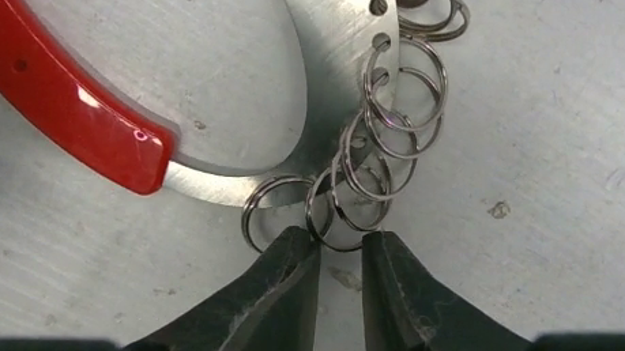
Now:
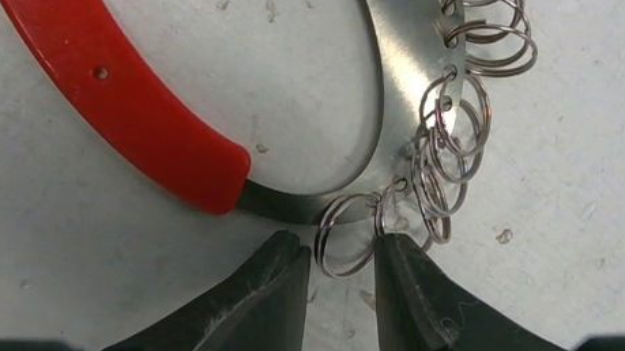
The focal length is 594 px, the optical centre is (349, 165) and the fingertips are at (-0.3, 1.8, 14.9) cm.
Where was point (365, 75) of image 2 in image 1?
[293, 45]
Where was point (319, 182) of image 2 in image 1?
[266, 155]
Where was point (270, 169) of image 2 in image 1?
[211, 144]
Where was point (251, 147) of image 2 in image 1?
[188, 124]
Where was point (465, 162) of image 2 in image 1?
[415, 135]
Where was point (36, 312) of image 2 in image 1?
[20, 279]
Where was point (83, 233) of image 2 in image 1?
[49, 209]
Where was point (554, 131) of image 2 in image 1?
[550, 86]
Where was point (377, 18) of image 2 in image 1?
out of view
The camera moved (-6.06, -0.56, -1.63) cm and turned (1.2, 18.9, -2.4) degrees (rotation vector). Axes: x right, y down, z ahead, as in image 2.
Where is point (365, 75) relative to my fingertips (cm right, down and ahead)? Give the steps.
Same point in image 1: (293, 45)
Lens distortion: small
With the camera's turn undone = (293, 45) rotated by (-1.2, -18.9, 2.4) degrees = (87, 41)
Disparity in x = 87 - 365 = -278 px
Pixels from centre = 87 - 349 = -262 px
Depth = (focal length × move right - pixels from centre × move ahead) / disparity = (594 × (-6.06) - (-262) × (-1.63)) / (-278) = (-3599.64 - 427.06) / (-278) = -4026.7 / (-278) = 14.5 cm
Right of the camera = (x - centre x) × depth / focal length = (365 - 349) × 14.5 / 594 = 0.4 cm
Down from the camera = (y - centre y) × depth / focal length = (75 - 165) × 14.5 / 594 = -2.2 cm
From the fingertips = (right, down, depth) - fingertips = (0.4, -2.2, 14.5) - (-0.3, 1.8, 14.9) = (0.7, -4.0, -0.4) cm
Between the fingers? no
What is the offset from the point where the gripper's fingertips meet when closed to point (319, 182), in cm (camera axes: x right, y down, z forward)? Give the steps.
Same point in image 1: (266, 155)
Lens distortion: small
With the camera's turn undone = (266, 155) rotated by (-1.2, -18.9, 2.4) degrees = (49, 159)
Disparity in x = 49 - 319 = -270 px
Pixels from centre = 49 - 349 = -300 px
Depth = (focal length × move right - pixels from centre × move ahead) / disparity = (594 × (-6.06) - (-300) × (-1.63)) / (-270) = (-3599.64 - 489) / (-270) = -4088.64 / (-270) = 15.1 cm
Right of the camera = (x - centre x) × depth / focal length = (319 - 349) × 15.1 / 594 = -0.8 cm
Down from the camera = (y - centre y) × depth / focal length = (182 - 165) × 15.1 / 594 = 0.4 cm
From the fingertips = (right, down, depth) - fingertips = (-0.8, 0.4, 15.1) - (-0.3, 1.8, 14.9) = (-0.5, -1.4, 0.2) cm
Between the fingers? maybe
